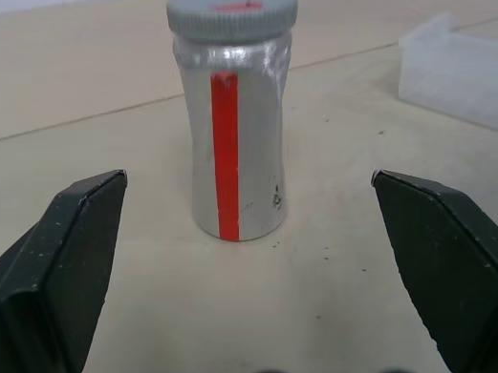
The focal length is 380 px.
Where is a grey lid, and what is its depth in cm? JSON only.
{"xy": [222, 12], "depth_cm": 12.8}
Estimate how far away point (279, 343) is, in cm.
14.2
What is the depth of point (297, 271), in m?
0.170
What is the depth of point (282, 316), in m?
0.152
